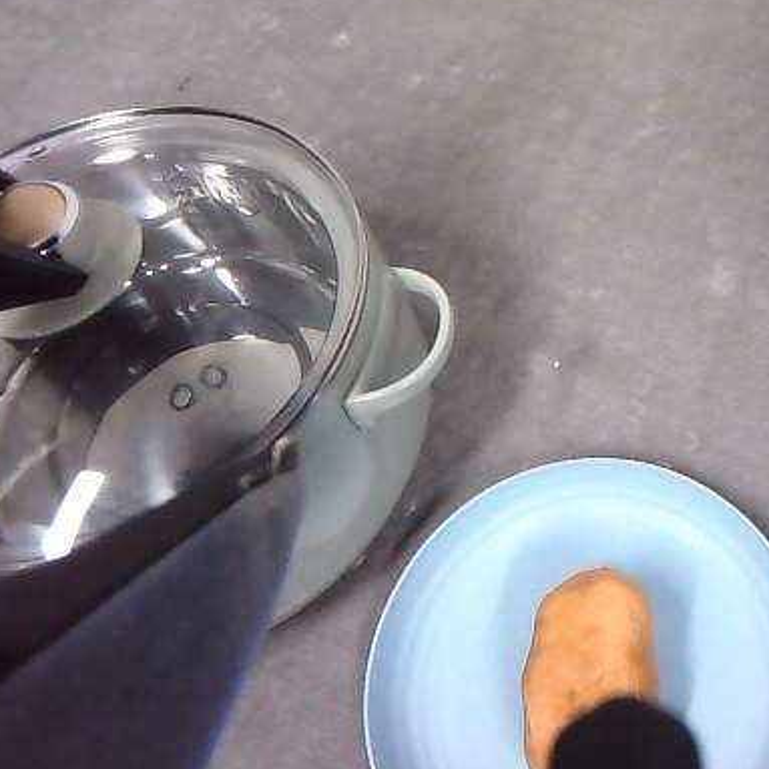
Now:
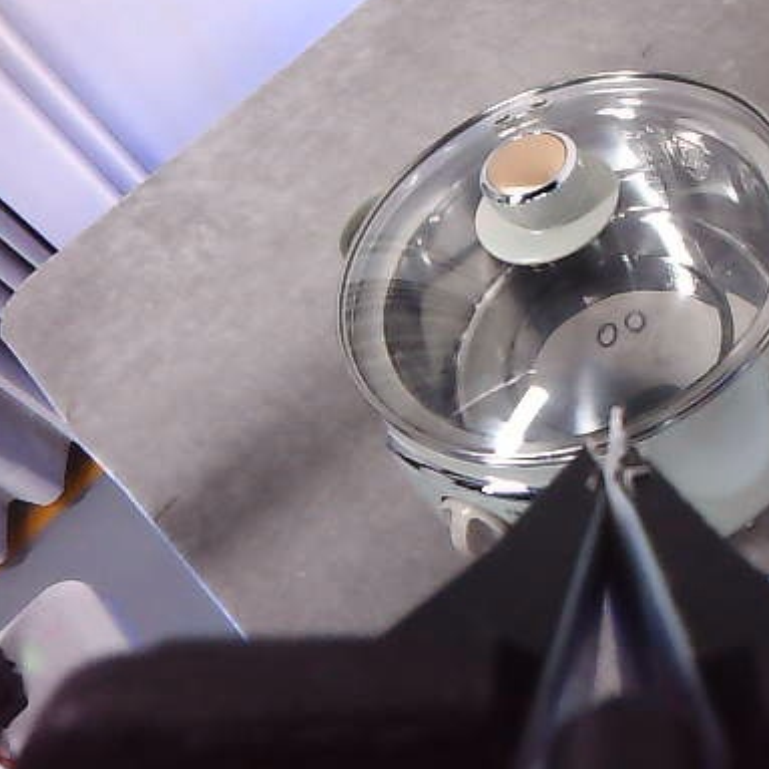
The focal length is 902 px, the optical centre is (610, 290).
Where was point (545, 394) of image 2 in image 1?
[101, 478]
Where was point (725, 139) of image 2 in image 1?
[258, 167]
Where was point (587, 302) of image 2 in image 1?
[143, 367]
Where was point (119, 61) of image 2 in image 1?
out of view
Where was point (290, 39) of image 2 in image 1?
out of view
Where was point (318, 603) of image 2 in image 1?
out of view
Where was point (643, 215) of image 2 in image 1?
[191, 262]
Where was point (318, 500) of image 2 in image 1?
out of view
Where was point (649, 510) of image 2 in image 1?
on the gripper
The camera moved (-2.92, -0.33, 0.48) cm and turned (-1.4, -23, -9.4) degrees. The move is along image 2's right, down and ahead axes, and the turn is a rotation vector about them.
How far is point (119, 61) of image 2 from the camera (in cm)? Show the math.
Match in image 1: out of view, so can't triangulate
Depth ≈ 137.0 cm
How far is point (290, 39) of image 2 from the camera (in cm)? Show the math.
Match in image 1: out of view, so can't triangulate
Depth ≈ 153.5 cm
